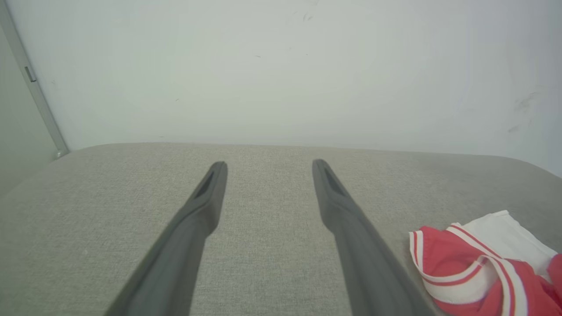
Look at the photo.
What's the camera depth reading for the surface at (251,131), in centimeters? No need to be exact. 61
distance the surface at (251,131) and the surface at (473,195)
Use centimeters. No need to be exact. 49
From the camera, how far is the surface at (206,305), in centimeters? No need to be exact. 18
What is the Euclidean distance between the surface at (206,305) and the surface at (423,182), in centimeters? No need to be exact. 37
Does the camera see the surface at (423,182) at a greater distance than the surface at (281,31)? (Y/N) N
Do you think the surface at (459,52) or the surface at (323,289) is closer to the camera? surface at (323,289)
